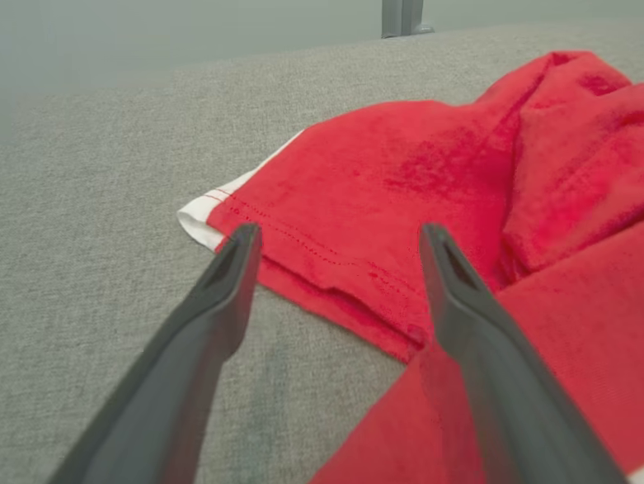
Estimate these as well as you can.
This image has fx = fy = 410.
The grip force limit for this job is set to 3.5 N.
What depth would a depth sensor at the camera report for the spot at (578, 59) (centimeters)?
16.8 cm from the camera.

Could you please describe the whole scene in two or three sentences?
A crumpled red piece of fabric with some white edging lies on a grey, textured surface. Two dark gripper fingers reach in from the bottom of the view, and a pale background is visible at the top.

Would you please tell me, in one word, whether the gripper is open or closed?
Open

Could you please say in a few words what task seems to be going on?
Handling cloth, perhaps to fold it

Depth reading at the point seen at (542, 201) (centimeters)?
Roughly 12.9 cm from the viewpoint.

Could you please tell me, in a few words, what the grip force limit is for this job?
3.5 N

